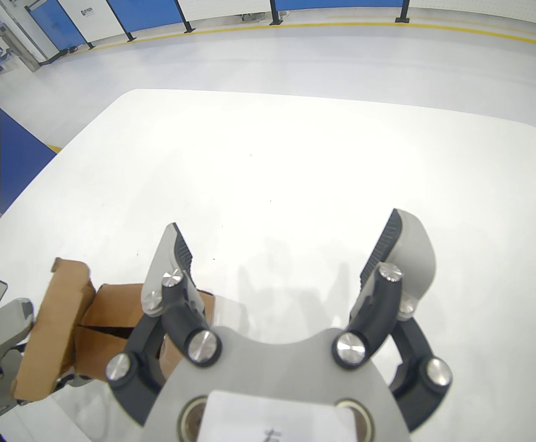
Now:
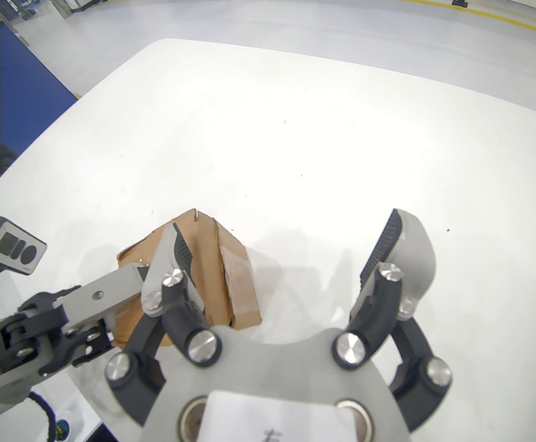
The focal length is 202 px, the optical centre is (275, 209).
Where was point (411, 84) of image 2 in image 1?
[359, 105]
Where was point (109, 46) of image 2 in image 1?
[81, 96]
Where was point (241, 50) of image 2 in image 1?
[207, 93]
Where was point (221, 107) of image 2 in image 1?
[194, 146]
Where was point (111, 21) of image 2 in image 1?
[81, 72]
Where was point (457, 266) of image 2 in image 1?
hidden
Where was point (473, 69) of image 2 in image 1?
[422, 77]
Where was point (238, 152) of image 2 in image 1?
[214, 186]
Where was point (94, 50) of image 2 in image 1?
[67, 101]
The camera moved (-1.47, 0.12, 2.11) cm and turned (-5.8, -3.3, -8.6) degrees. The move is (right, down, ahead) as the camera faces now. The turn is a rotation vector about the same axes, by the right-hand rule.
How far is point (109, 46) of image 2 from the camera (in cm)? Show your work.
Same point in image 1: (81, 96)
Lens distortion: too large to triangulate
Depth ≈ 232.8 cm
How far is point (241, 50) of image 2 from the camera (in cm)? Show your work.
Same point in image 1: (207, 93)
Lens distortion: too large to triangulate
Depth ≈ 43.3 cm
